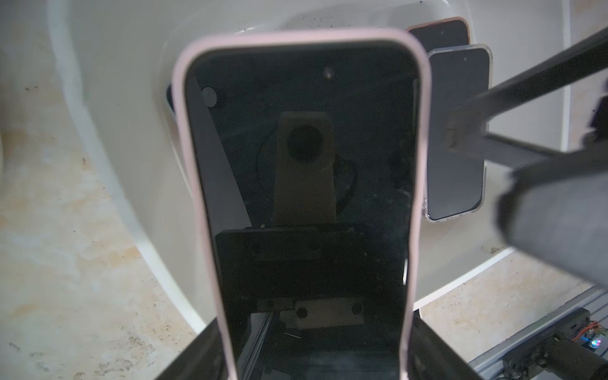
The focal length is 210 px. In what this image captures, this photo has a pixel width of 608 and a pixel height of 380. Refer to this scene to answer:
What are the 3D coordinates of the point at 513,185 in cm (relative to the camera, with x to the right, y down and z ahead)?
(6.0, -0.4, 6.2)

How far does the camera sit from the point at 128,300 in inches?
7.72

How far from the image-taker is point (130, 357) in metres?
0.205

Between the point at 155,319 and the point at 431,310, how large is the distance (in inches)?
13.12

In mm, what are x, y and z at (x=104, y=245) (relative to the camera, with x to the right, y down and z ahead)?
(-178, 38, 184)

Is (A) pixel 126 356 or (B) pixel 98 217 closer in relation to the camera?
(B) pixel 98 217

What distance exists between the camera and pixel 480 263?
0.629ft

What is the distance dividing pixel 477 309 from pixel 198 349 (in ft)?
1.316

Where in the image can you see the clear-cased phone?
(451, 184)

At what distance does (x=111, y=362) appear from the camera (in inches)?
7.91

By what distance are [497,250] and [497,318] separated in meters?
0.235

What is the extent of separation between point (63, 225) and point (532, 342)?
645 mm

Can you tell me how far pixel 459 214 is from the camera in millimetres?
225

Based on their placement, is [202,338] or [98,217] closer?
[202,338]

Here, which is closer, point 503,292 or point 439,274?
point 439,274

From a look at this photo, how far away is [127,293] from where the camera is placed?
7.68 inches

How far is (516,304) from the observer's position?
1.141ft

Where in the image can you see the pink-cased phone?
[303,165]

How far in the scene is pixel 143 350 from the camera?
207 mm
